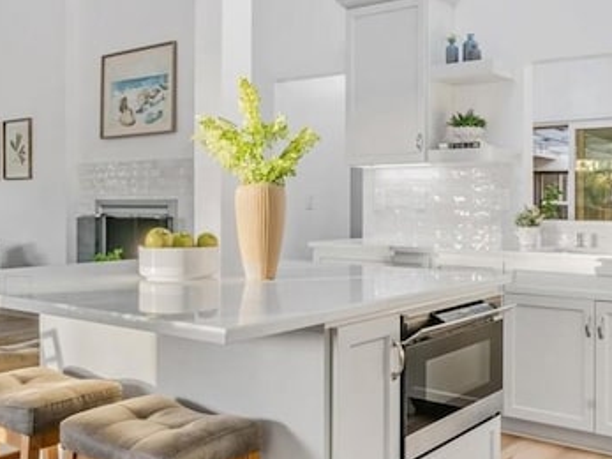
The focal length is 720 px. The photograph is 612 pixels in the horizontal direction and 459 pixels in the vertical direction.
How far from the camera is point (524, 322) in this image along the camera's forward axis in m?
3.42

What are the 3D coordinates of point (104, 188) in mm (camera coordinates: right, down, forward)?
(-1846, -390, 6916)

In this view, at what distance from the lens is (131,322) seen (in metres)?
1.54

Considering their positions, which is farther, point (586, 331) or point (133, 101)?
point (133, 101)

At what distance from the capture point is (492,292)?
236cm

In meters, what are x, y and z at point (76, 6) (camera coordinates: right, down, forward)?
(-2.21, -2.17, 7.21)

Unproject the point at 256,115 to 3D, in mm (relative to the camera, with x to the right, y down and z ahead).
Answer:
(-149, -354, 2245)

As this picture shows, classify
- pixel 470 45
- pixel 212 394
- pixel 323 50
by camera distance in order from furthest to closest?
pixel 323 50, pixel 470 45, pixel 212 394

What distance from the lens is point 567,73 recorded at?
6.36m

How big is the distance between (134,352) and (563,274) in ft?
6.79

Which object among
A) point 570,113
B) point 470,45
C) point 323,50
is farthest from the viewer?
point 570,113

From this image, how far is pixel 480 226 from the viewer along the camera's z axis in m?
4.23

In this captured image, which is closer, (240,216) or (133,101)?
(240,216)

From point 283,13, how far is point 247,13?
2.60 meters

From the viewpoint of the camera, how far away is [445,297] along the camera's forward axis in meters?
2.05

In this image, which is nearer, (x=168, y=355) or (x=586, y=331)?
(x=168, y=355)

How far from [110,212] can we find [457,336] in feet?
17.2

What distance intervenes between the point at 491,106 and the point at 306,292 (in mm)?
2602

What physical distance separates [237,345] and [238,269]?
93 cm

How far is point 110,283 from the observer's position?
216 centimetres

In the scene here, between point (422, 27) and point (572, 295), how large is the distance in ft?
5.81

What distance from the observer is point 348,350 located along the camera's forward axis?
175 cm

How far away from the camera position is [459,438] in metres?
2.20
